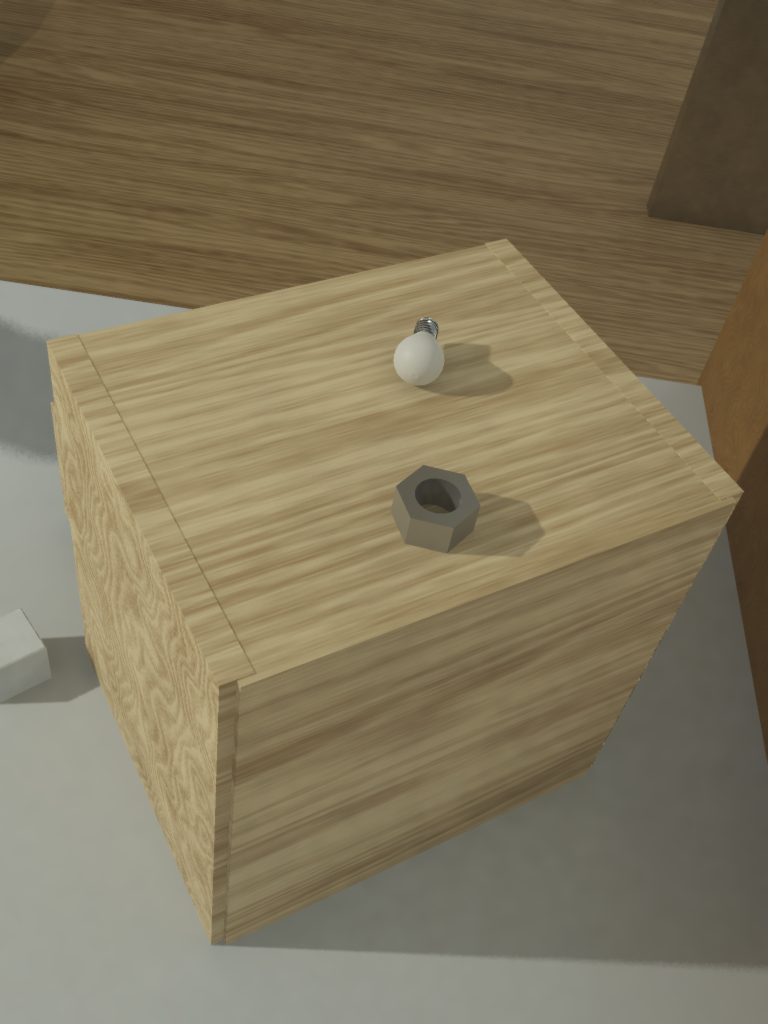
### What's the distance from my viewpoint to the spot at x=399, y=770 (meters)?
0.55 m

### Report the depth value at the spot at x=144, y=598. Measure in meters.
0.49 m

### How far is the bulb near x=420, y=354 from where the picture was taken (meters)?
0.52 m

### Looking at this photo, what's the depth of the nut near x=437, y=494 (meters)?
0.48 m

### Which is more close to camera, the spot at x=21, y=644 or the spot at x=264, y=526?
the spot at x=264, y=526

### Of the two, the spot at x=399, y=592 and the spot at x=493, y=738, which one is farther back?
the spot at x=493, y=738

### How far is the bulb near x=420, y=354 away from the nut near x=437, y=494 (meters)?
0.08 m

